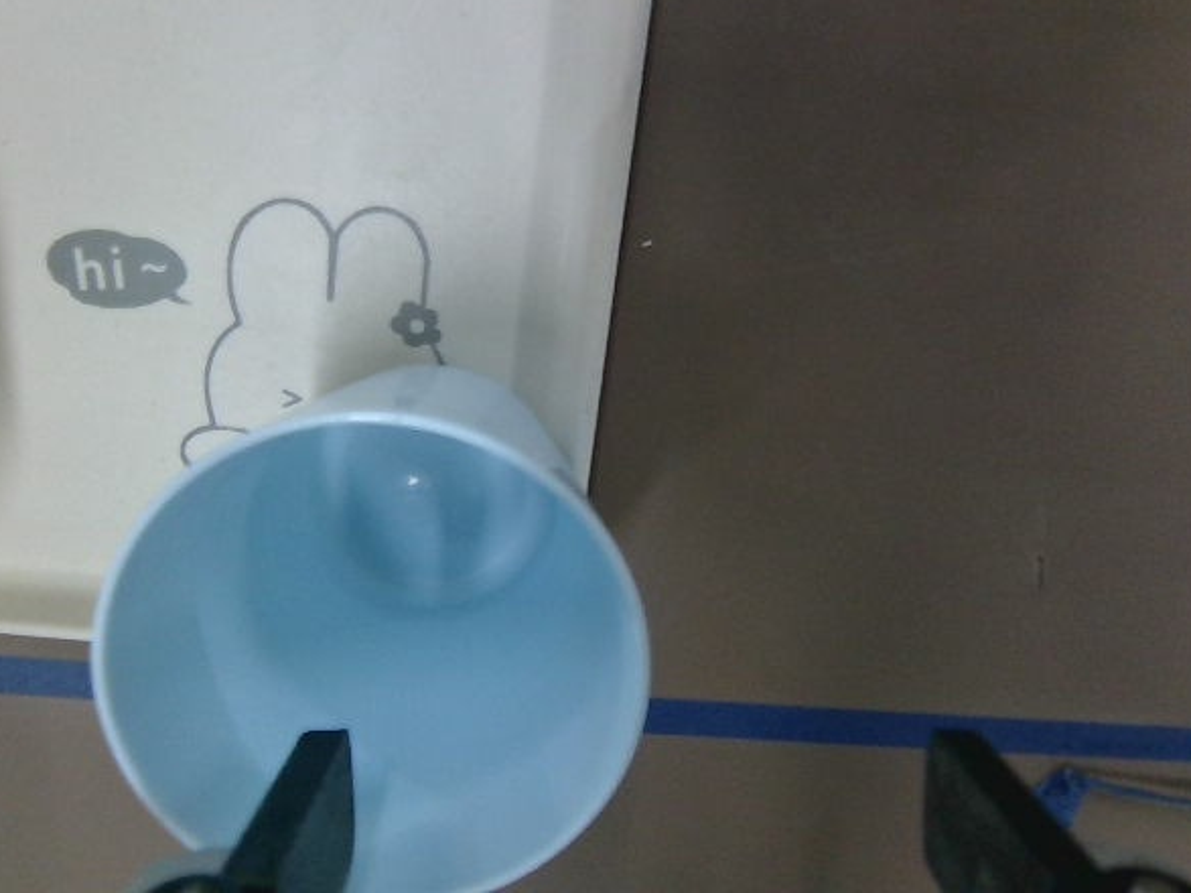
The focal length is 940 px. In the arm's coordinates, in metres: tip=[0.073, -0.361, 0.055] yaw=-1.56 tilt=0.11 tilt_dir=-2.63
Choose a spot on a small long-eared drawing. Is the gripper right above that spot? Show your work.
Small long-eared drawing: pixel (315, 325)
Going straight down, the gripper lands at: (615, 598)
Error right in the picture: about -0.064 m
Error up in the picture: about 0.068 m
Picture right, in the arm's axes = (cos(yaw), sin(yaw)) = (cos(-1.56), sin(-1.56)) = (0.011, -1.000)
Picture up, in the arm's axes = (-sin(yaw), cos(yaw)) = (1.000, 0.011)
Move = error right * picture right + error up * picture up = -0.064 * (0.011, -1.000) + 0.068 * (1.000, 0.011) = (0.067, 0.065) m
New position = tip + move = (0.073, -0.361) + (0.067, 0.065) = (0.140, -0.296) m
Distance to move = sqrt(0.067^2 + 0.065^2) = 0.093 m
Lined up (within 0.02 m)? 0.093 >= 0.02, so no
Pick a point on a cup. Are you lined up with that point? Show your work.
Cup: pixel (392, 569)
Going straight down, the gripper lands at: (615, 598)
Error right in the picture: about -0.051 m
Error up in the picture: about 0.012 m
Picture right, in the arm's axes = (cos(yaw), sin(yaw)) = (cos(-1.56), sin(-1.56)) = (0.011, -1.000)
Picture up, in the arm's axes = (-sin(yaw), cos(yaw)) = (1.000, 0.011)
Move = error right * picture right + error up * picture up = -0.051 * (0.011, -1.000) + 0.012 * (1.000, 0.011) = (0.011, 0.051) m
New position = tip + move = (0.073, -0.361) + (0.011, 0.051) = (0.084, -0.310) m
Distance to move = sqrt(0.011^2 + 0.051^2) = 0.052 m
Lined up (within 0.02 m)? 0.052 >= 0.02, so no
